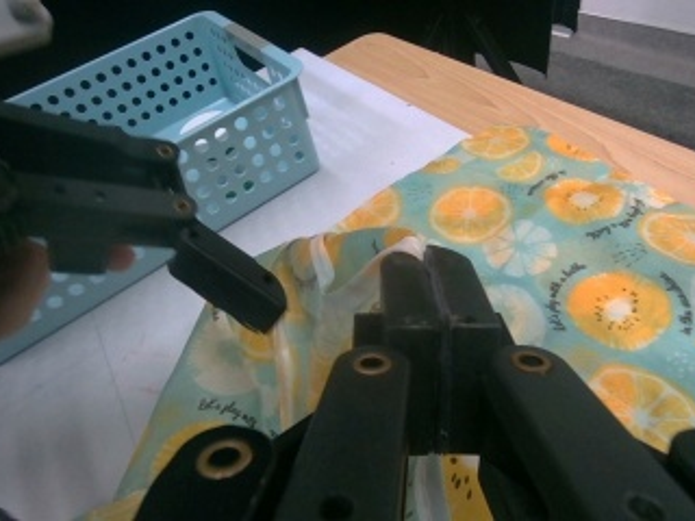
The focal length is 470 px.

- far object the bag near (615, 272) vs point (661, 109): point (661, 109)
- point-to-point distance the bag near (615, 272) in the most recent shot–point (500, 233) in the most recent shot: 68 mm
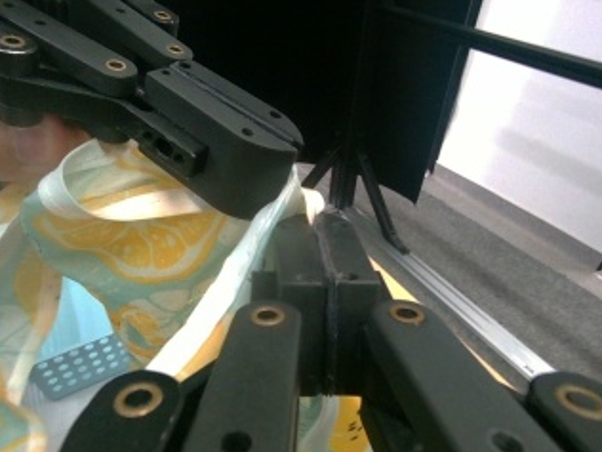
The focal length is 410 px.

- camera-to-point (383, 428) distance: 68 mm
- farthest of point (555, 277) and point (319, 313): point (555, 277)
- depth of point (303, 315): 81 mm
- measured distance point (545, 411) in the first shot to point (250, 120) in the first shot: 294 mm
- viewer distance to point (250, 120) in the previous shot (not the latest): 317 mm
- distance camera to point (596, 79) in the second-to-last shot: 1410 mm
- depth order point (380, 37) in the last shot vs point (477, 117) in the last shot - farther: point (477, 117) in the last shot
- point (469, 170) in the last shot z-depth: 1842 mm
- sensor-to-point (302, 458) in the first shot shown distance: 54 mm
